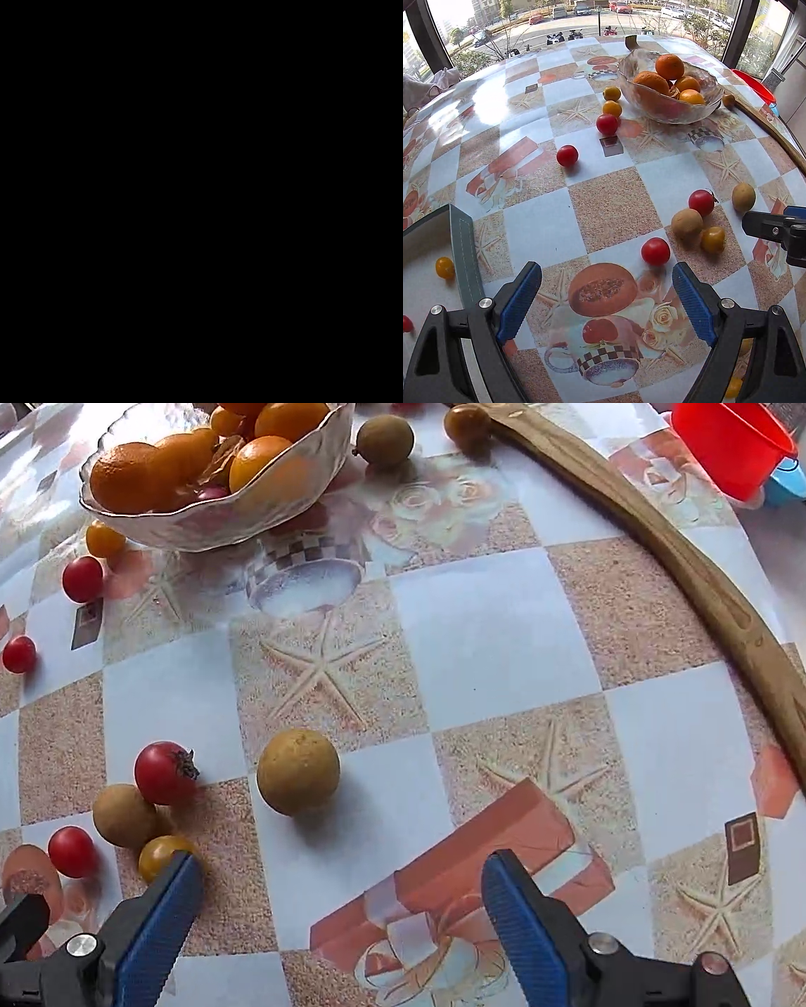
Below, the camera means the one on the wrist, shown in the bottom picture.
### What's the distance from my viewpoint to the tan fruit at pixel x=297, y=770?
About 12.6 cm

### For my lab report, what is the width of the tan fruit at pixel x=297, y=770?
About 2.6 cm

